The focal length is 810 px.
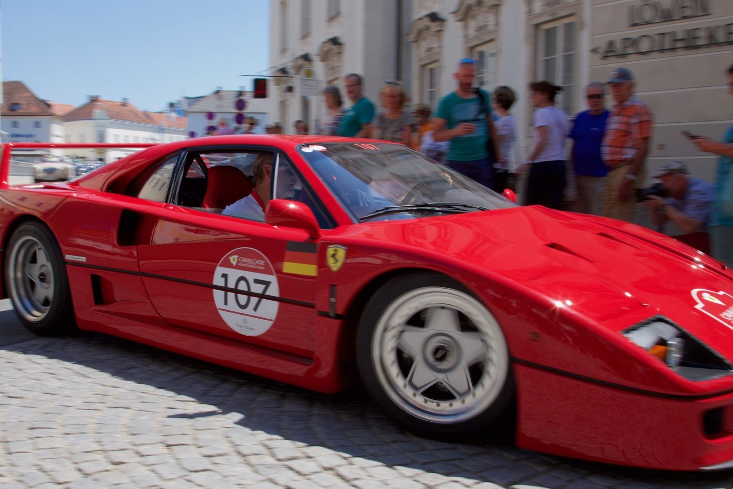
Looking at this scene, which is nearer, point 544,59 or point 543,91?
point 543,91

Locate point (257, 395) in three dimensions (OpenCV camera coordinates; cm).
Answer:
(-50, 68, 366)

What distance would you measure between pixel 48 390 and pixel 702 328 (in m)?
2.78

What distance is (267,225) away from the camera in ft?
11.9

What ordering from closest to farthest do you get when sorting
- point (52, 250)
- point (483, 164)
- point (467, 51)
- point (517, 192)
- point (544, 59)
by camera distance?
point (52, 250), point (483, 164), point (517, 192), point (544, 59), point (467, 51)

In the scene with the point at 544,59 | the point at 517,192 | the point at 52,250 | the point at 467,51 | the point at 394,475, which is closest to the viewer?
the point at 394,475

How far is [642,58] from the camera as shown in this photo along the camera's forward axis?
32.4 feet

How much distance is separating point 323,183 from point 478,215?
699 millimetres

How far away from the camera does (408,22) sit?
19.9 m

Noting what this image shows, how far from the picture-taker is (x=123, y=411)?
3.40 metres

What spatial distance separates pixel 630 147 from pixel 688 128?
346cm

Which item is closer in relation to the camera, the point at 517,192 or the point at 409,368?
the point at 409,368

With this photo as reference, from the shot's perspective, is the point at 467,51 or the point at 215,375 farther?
the point at 467,51

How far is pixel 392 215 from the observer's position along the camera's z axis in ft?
11.5

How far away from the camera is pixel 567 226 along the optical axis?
3.63 meters

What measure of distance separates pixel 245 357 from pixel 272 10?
1025 inches

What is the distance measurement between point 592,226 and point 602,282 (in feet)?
2.96

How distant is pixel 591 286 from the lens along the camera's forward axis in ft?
9.38

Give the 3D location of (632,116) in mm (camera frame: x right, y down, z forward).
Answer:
(2025, -970, 6229)

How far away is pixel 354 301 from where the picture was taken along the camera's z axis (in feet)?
10.6

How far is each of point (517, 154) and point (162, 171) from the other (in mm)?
7173

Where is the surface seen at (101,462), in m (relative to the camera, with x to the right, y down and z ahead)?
(-0.93, 0.77, 2.83)

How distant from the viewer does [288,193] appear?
3.76m
